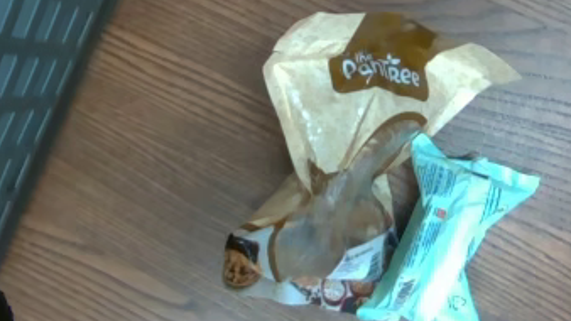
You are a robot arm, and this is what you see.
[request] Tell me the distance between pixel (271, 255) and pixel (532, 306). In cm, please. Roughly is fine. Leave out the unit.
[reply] 19
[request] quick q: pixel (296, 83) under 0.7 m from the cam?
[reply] yes
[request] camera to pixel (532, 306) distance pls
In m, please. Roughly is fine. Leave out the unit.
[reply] 0.38
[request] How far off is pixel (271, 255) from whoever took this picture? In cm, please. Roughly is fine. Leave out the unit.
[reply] 33
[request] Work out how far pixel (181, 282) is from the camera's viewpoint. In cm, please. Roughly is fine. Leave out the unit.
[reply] 42
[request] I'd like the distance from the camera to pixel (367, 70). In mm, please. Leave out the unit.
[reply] 309
